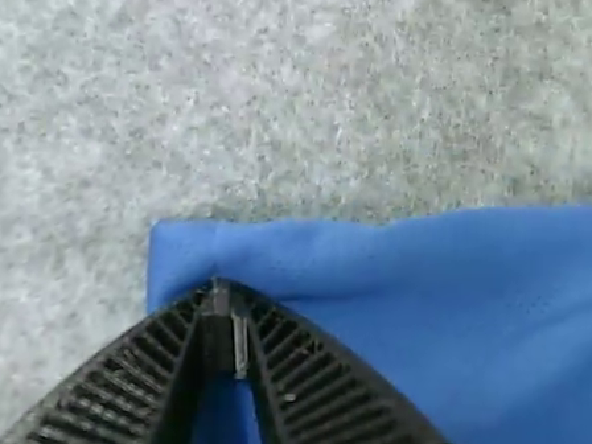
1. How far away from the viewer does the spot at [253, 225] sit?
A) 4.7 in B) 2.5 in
A
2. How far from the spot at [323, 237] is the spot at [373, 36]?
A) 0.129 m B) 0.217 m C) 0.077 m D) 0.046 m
D
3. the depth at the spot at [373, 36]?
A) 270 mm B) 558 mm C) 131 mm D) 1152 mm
C
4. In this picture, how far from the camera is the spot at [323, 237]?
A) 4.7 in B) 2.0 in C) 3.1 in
A
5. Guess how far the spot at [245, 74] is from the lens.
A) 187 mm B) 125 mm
B
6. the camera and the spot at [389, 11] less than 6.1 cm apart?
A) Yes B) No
B
